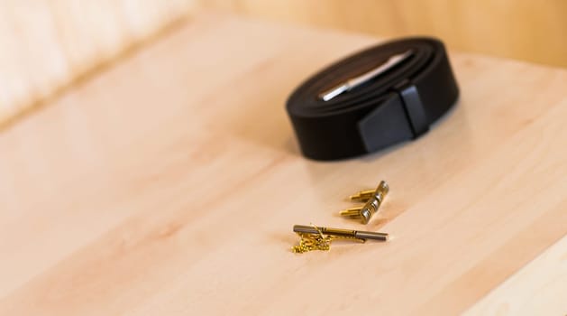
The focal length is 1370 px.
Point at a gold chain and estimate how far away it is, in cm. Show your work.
Position in the image: (317, 242)
Endpoints: (291, 248), (365, 239)
Apparent size = √((365 - 291)² + (248 - 239)²) = 75 px
Physical size ≈ 4.0 cm
Depth = focal length · physical size / apparent size = 1370 · 4.0 / 75 = 73.1 cm
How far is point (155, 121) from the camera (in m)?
0.96
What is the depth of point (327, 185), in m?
0.80
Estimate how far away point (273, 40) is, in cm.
102.3
